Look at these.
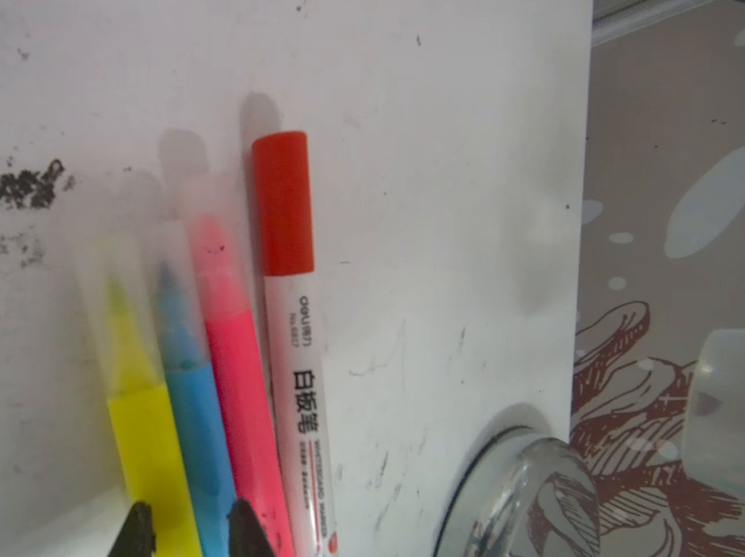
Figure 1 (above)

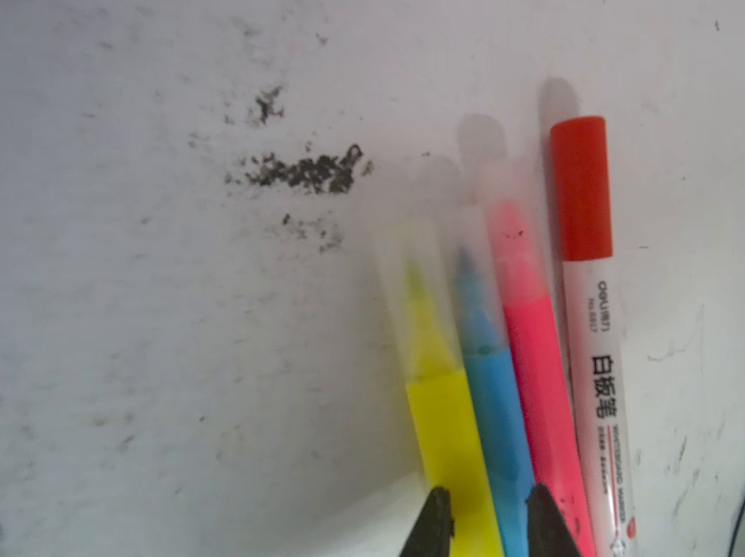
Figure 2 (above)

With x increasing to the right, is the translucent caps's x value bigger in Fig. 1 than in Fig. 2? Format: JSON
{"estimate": "no"}
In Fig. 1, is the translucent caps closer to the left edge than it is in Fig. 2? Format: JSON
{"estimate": "yes"}
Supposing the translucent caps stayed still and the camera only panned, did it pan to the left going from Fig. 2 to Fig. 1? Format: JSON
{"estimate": "no"}
